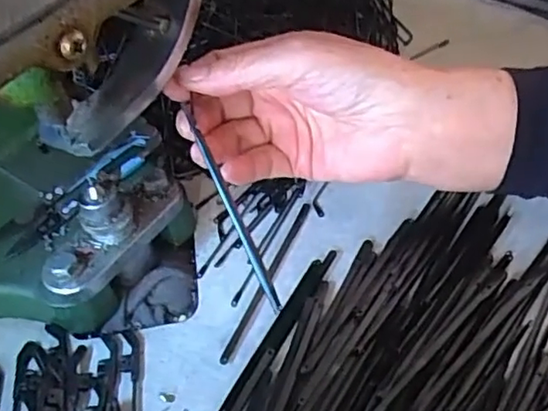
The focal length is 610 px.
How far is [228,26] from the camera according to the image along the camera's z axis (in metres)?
0.401

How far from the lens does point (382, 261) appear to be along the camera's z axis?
0.300 metres

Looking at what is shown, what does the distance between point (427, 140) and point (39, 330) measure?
0.205m

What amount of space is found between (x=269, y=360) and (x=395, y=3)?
0.985 ft

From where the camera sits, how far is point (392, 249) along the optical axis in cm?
30.6

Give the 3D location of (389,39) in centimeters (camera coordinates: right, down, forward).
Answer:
(8.1, -11.7, 42.8)

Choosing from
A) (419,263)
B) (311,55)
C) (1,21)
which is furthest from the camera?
(419,263)

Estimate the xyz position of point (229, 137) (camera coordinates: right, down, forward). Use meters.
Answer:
(-0.022, -0.034, 0.302)

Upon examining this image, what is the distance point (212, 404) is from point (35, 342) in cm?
9.4

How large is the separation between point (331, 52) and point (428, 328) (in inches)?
5.10

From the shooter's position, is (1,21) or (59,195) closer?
(1,21)

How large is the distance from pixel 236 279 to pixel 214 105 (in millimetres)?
87

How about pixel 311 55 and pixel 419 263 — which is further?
pixel 419 263

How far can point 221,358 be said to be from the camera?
28.1cm

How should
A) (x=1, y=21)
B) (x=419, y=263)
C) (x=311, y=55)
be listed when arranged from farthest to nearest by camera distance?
(x=419, y=263)
(x=311, y=55)
(x=1, y=21)

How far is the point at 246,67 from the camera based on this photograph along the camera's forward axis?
0.274 m

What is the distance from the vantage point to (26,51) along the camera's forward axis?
18.8cm

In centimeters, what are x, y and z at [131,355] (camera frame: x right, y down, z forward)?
(-6.6, 6.9, 28.5)

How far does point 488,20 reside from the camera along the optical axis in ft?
1.438

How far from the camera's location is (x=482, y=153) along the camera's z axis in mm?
273

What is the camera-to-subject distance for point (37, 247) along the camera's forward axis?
30.6 cm

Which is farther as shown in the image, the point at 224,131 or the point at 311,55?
the point at 224,131
